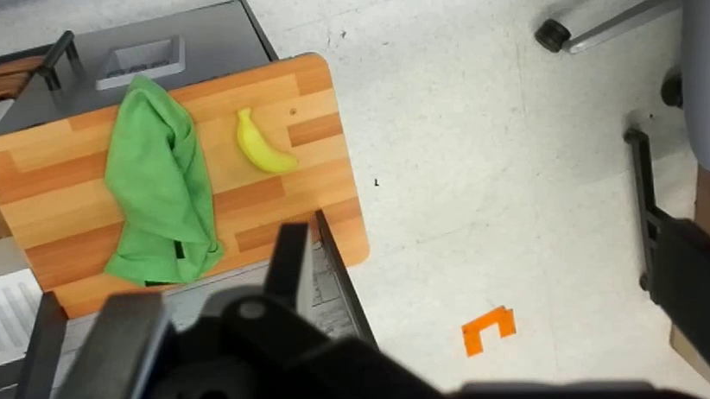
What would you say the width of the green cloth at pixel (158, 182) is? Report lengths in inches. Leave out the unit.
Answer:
4.3
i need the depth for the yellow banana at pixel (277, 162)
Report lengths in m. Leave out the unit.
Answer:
0.728
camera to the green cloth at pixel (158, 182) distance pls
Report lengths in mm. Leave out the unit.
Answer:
681
